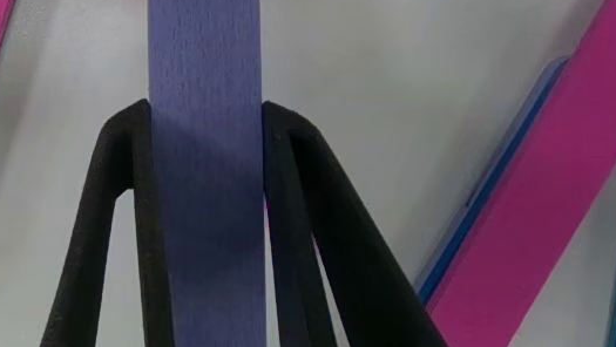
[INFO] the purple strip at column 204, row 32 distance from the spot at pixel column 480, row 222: 8.6 centimetres
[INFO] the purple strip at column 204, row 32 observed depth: 12.0 centimetres
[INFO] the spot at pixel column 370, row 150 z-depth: 18.1 centimetres
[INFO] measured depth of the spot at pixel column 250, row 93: 12.3 centimetres
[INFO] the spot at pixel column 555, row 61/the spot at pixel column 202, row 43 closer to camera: the spot at pixel column 202, row 43
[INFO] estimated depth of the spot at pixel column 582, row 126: 18.1 centimetres
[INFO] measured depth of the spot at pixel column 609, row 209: 19.9 centimetres
